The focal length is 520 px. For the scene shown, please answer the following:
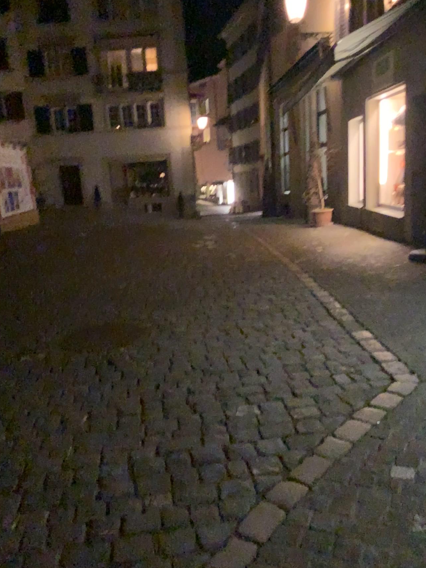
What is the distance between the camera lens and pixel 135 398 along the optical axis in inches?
130

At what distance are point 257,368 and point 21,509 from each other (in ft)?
5.94

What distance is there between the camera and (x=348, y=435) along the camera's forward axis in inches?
105

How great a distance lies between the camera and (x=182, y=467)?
2515mm

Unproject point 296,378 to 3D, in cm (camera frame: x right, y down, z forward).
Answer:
(55, 62, 343)

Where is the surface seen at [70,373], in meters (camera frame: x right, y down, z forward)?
(-1.01, 0.64, 3.74)

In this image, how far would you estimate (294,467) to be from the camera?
2439 mm

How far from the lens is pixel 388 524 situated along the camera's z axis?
1996mm

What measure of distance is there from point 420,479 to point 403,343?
67.5 inches

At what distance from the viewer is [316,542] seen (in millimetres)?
1947

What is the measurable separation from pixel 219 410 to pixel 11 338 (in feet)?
7.85

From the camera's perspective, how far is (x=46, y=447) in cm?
278

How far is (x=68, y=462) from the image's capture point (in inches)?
103

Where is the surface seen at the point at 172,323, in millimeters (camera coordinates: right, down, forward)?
(-363, 361, 4731)

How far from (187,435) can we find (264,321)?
2.00 meters

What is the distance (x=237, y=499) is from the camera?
2247mm

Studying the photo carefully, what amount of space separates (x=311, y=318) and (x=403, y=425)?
6.38ft
